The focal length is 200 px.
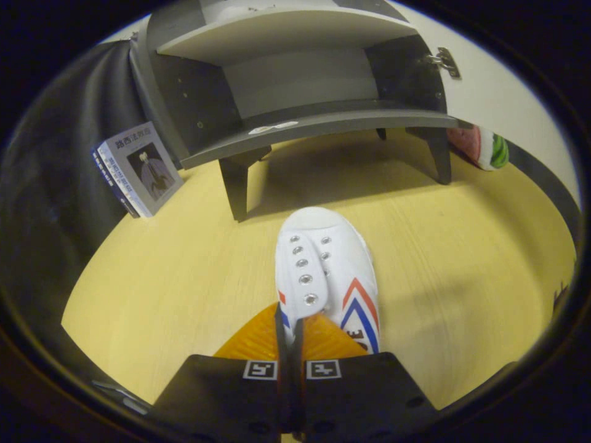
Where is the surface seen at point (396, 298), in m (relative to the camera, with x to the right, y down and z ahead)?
(0.084, 0.073, 0.141)

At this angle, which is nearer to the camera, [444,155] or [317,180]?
[444,155]

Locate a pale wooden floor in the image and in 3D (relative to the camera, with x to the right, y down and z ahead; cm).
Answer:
(188, 271), at (-14.4, 7.5, 23.7)

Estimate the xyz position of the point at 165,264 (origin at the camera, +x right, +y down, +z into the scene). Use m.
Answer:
(-0.200, 0.073, 0.257)

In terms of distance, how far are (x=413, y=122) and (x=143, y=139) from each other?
0.566 meters

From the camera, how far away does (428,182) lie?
256 mm

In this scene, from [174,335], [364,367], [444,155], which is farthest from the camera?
[444,155]

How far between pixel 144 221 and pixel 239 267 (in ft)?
1.183

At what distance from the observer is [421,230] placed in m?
0.191

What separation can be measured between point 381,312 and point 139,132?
0.614 metres

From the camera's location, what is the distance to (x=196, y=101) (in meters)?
0.223

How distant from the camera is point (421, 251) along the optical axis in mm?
170

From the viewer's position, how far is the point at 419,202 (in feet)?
0.744

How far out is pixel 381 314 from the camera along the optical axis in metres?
0.136

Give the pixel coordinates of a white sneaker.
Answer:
(327, 277)

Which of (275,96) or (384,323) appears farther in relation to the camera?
(275,96)

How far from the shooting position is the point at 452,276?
137mm

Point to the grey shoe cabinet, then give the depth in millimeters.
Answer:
(287, 92), 409 millimeters

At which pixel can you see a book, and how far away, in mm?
(142,168), 376 mm

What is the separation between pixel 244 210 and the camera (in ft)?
0.994

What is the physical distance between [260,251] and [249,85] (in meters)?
0.461
